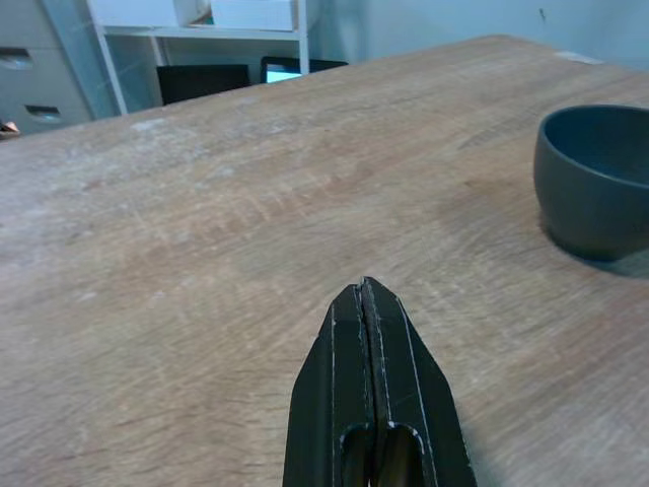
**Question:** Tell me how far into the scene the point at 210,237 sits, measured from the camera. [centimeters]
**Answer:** Estimated at 26.0 cm.

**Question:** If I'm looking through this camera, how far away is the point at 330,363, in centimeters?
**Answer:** The camera is 7.6 cm from the point at 330,363.

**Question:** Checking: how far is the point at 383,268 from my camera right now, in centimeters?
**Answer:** 23.5 cm.

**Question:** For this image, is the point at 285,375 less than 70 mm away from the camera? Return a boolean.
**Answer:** False

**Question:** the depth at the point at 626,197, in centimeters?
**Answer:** Maybe 18.7 cm.

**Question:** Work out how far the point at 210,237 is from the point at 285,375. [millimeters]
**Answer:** Approximately 113 mm.

